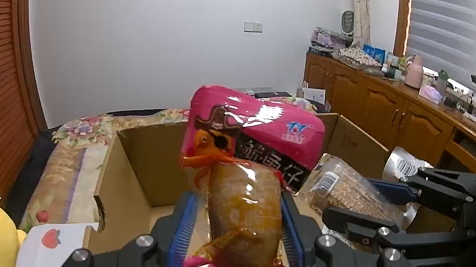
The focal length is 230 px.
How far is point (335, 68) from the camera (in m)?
1.723
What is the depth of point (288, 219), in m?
0.093
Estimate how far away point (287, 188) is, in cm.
11.9
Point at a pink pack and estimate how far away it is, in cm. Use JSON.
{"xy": [231, 123], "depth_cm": 11.0}
